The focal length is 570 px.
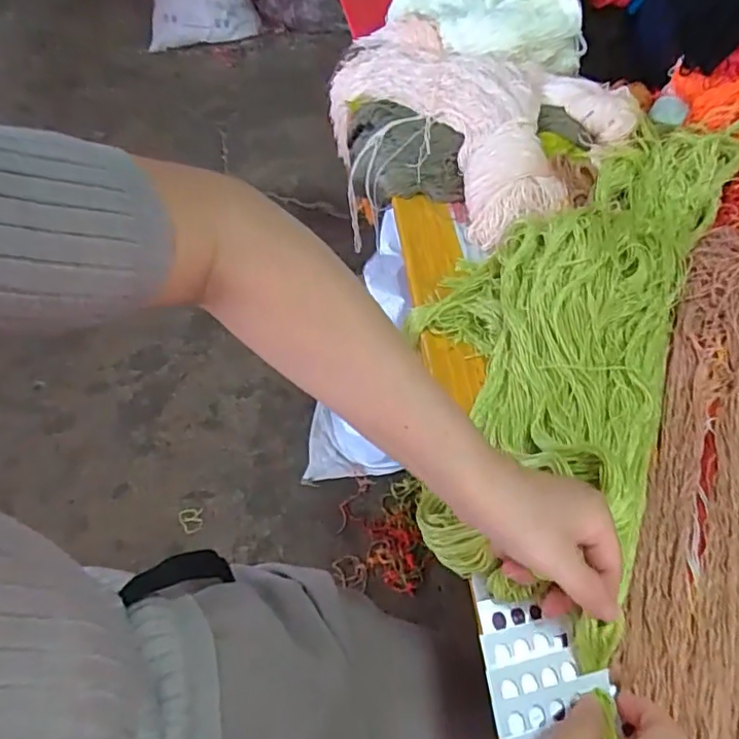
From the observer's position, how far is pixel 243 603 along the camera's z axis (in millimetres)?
462

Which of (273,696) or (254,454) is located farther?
(254,454)

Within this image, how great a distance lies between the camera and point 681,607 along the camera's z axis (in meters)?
0.363

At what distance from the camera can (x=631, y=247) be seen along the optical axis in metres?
0.488

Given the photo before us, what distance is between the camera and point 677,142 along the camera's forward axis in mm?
578

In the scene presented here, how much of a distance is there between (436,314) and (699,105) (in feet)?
1.370

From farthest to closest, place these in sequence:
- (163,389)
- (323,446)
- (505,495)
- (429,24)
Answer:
(163,389), (323,446), (429,24), (505,495)

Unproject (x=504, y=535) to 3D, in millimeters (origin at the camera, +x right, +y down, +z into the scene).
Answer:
(85, 99, 345)

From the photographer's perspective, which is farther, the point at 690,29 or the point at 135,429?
the point at 135,429

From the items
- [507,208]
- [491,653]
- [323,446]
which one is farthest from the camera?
[323,446]

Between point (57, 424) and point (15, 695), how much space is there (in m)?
1.184

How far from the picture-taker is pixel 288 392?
1.243m

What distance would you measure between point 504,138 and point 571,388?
312 mm

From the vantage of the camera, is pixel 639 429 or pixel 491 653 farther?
pixel 639 429

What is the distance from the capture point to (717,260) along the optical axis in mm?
477

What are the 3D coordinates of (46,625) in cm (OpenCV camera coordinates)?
(-12.1, 9.7, 25.0)

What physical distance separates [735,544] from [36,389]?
134.1 cm

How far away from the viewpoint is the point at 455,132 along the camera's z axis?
66.9cm

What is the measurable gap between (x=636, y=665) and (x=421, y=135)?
57.8 centimetres

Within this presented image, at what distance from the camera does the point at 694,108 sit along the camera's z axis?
61.5cm

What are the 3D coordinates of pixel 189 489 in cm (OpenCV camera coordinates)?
(-31.6, 21.6, 113.8)

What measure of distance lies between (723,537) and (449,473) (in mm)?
207

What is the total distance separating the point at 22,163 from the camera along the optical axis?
0.251 m
